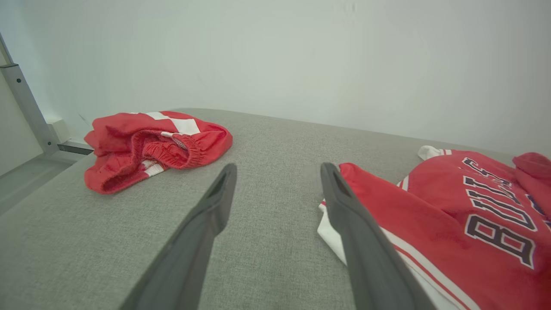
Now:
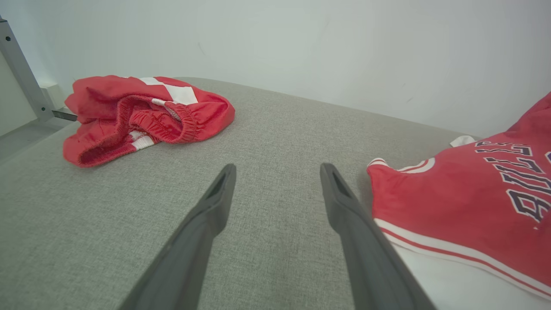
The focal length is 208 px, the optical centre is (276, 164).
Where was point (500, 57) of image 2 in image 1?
[468, 71]
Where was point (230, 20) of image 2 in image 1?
[223, 55]
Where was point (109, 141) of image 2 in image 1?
[126, 170]
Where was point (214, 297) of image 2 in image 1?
[223, 294]
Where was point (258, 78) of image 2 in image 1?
[251, 104]
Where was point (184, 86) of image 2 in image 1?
[187, 118]
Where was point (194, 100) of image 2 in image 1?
[197, 131]
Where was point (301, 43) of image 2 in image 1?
[288, 71]
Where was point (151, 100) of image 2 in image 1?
[161, 133]
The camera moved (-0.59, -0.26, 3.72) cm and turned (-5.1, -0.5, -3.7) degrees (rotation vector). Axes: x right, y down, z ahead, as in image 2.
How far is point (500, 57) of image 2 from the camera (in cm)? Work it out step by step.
Match in image 1: (468, 71)
Lens distortion: too large to triangulate
Estimated depth ≈ 46.0 cm
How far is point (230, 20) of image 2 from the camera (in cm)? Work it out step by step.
Match in image 1: (223, 55)
Lens distortion: small
Corrected for the turn = (223, 55) rotated by (5.1, 0.5, 3.7) degrees = (230, 27)
Disparity in y = 27 − 20 = 7 px, too small to triangulate
Estimated depth ≈ 51.3 cm
